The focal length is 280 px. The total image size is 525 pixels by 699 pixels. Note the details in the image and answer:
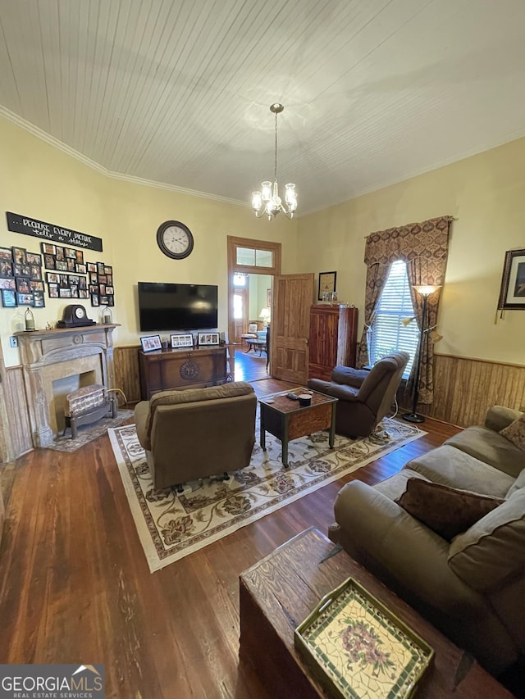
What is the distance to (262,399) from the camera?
313cm

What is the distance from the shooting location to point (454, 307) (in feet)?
12.6

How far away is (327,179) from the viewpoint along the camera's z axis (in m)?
4.34

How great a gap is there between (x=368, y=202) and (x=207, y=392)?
170 inches

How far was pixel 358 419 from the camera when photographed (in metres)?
3.37

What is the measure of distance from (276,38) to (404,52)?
0.96m

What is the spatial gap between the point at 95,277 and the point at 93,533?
3.24 metres

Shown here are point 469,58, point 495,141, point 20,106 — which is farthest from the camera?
point 495,141

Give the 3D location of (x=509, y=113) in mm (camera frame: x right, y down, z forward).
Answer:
(2447, -2345, 2826)

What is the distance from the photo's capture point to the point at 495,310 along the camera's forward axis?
11.4 feet

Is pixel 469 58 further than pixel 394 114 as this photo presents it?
No

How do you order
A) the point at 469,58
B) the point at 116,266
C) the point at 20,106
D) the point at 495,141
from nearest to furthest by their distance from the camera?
the point at 469,58 → the point at 20,106 → the point at 495,141 → the point at 116,266

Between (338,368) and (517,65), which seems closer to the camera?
(517,65)

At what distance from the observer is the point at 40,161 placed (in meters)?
3.16

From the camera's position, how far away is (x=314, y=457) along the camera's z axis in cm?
304

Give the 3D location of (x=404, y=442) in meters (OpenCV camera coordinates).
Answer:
(1.69, 1.12, 3.40)

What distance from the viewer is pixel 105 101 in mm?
2680

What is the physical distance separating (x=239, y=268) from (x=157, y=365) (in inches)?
96.6

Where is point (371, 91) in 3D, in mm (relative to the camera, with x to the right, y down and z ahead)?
(960, -2281, 2514)

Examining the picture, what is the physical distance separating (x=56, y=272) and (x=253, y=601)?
3.84 metres

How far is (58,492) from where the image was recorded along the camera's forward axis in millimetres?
2447

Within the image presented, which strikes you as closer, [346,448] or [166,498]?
[166,498]

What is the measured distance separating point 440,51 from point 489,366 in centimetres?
320
